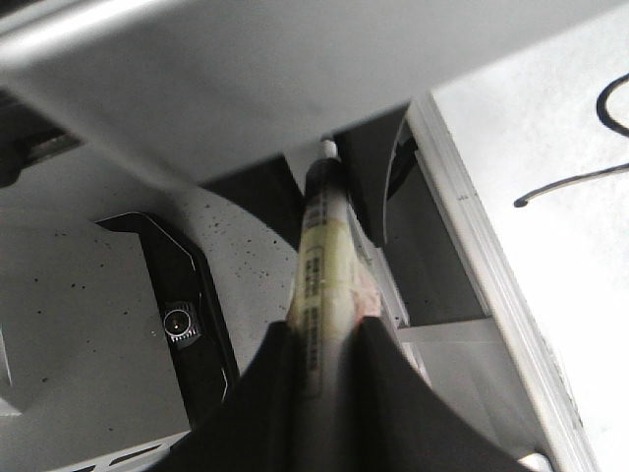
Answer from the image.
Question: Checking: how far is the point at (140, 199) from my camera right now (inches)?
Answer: 44.0 inches.

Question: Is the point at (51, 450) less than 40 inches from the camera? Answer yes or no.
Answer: Yes.

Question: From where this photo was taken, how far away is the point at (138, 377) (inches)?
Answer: 28.6 inches.

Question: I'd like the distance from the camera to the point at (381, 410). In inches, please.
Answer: 3.0 inches.

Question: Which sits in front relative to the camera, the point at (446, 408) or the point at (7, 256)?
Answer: The point at (446, 408).

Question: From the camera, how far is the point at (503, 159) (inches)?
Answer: 10.5 inches.

